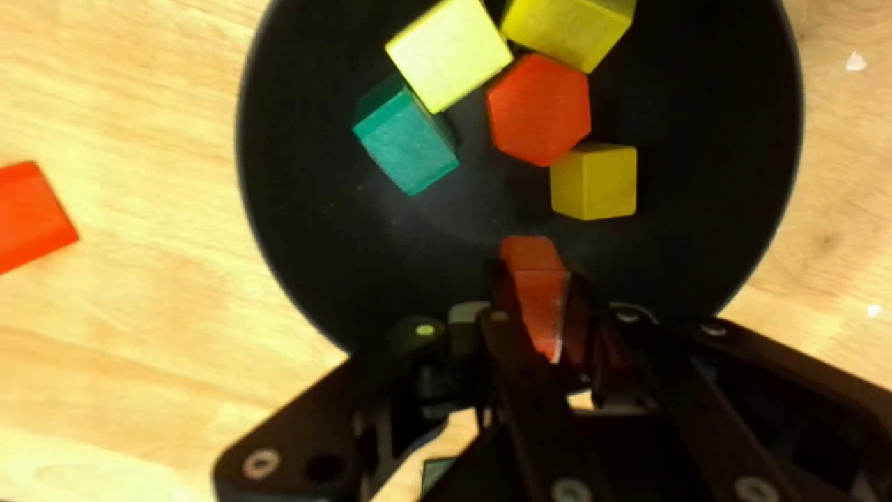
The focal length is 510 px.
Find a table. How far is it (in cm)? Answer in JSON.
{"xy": [147, 224], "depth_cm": 24.0}
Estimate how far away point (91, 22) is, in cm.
20.1
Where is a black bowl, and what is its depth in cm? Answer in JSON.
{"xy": [300, 230], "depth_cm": 18.6}
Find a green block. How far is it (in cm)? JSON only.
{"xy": [408, 142], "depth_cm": 18.0}
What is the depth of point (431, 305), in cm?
22.5
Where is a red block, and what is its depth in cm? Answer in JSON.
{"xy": [536, 261], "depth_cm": 16.2}
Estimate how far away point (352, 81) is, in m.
0.195
